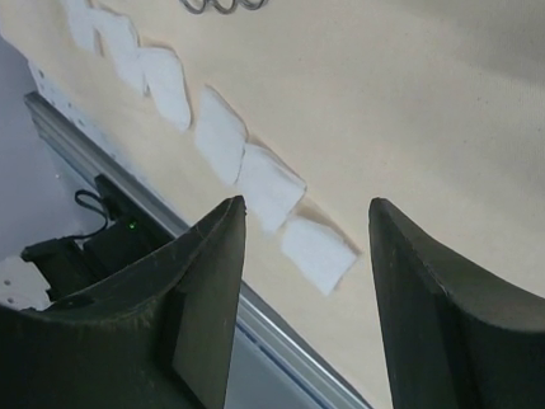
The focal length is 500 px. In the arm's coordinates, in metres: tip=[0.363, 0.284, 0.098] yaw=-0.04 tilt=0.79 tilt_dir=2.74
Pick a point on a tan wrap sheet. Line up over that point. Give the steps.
Tan wrap sheet: pixel (474, 51)
Spot straight below the gripper: (451, 103)
Gap right in the image ≈ 0.005 m
Gap up in the image ≈ 0.025 m
Image right, in the arm's axes = (cos(yaw), sin(yaw)) = (cos(-0.04), sin(-0.04)) = (0.999, -0.040)
Image up, in the arm's axes = (-sin(yaw), cos(yaw)) = (0.040, 0.999)
Move = gap right × image right + gap up × image up = 0.005 × (0.999, -0.040) + 0.025 × (0.040, 0.999) = (0.006, 0.025) m
Target = tip + move = (0.363, 0.284) + (0.006, 0.025) = (0.369, 0.309) m
Length of the move = √(0.006² + 0.025²) = 0.026 m
Lined up to begin with (within 0.02 m)? 0.026 ≥ 0.02, so no
